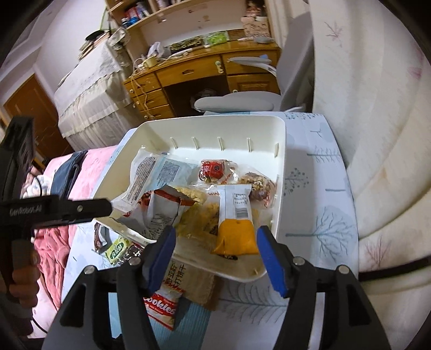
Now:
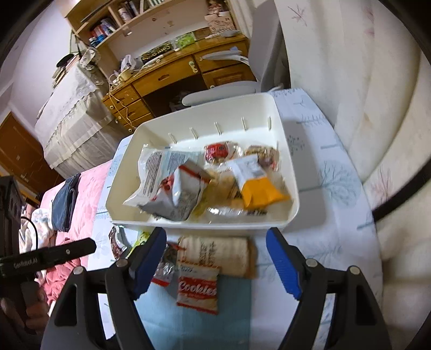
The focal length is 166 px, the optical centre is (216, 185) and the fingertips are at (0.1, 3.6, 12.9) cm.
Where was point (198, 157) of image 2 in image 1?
[193, 171]
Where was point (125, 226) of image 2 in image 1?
[105, 226]
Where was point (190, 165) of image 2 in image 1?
[168, 190]
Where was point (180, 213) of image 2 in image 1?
[152, 233]
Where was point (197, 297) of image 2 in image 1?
[157, 311]
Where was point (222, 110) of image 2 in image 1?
[228, 125]
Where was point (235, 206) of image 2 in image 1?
[209, 240]
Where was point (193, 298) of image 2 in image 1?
[153, 310]
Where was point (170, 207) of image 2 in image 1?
[143, 226]
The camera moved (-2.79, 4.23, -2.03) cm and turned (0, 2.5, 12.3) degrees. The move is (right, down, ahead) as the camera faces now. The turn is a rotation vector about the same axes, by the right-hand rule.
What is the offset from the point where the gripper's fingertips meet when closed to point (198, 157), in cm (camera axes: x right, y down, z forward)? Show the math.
In image 1: (193, 171)
Lens distortion: small
Without the rotation = (193, 171) rotated by (0, -2.5, -12.3) degrees = (183, 177)
Parallax in y = 177 − 157 = 20 px
Pixels from centre = 177 − 185 = -8 px
Depth = (focal length × move down − pixels from centre × move ahead) / parallax = (166 × 4.23 − (-8) × (-2.03)) / 20 = (702.18 − 16.24) / 20 = 685.94 / 20 = 34.3 cm
Right of the camera ≈ -3.7 cm
Down from the camera ≈ -6.0 cm
From the fingertips = (right, down, depth) − fingertips = (-3.7, -6.0, 34.3) − (0.1, 3.6, 12.9) = (-3.8, -9.6, 21.4) cm
Between the fingers? no
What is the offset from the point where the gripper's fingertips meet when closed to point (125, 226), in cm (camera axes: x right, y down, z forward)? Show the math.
In image 1: (105, 226)
Lens distortion: too large to triangulate
Depth by eye ≈ 26.0 cm
Right of the camera ≈ -16.4 cm
Down from the camera ≈ 7.4 cm
From the fingertips = (right, down, depth) − fingertips = (-16.4, 7.4, 26.0) − (0.1, 3.6, 12.9) = (-16.5, 3.8, 13.1) cm
Between the fingers? no
